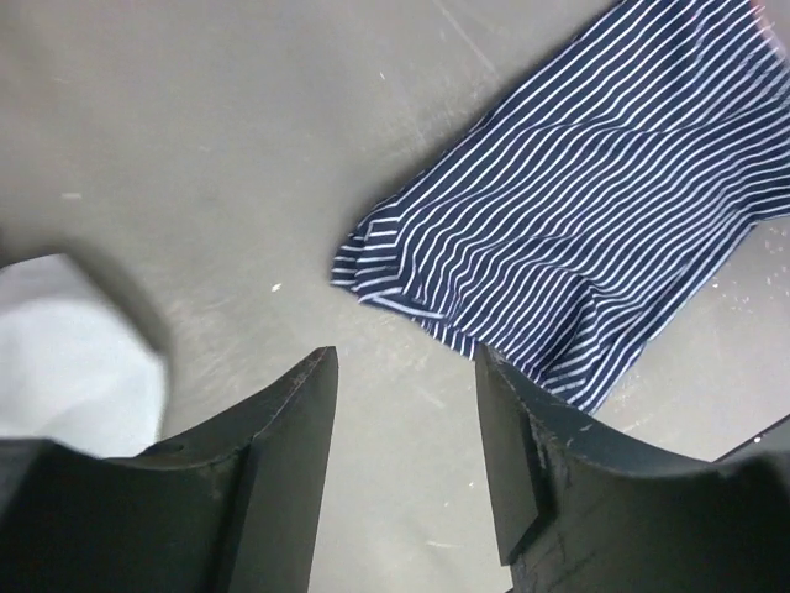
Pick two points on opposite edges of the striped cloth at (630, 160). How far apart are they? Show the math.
True size ≈ 24.5 cm
Opposite edges: (449, 345), (762, 27)
Apparent size = sqrt((762 - 449)^2 + (345 - 27)^2) = 446 px
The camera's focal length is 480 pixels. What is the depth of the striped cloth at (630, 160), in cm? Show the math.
Distance from the camera = focal length * true size / apparent size = 480 * 24.5 / 446 = 26.4 cm
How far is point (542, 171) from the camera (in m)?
0.257
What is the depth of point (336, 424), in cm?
29.1
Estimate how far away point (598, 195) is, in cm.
27.3
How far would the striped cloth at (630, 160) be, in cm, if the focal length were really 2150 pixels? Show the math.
Distance from the camera = focal length * true size / apparent size = 2150 * 24.5 / 446 = 118.1 cm
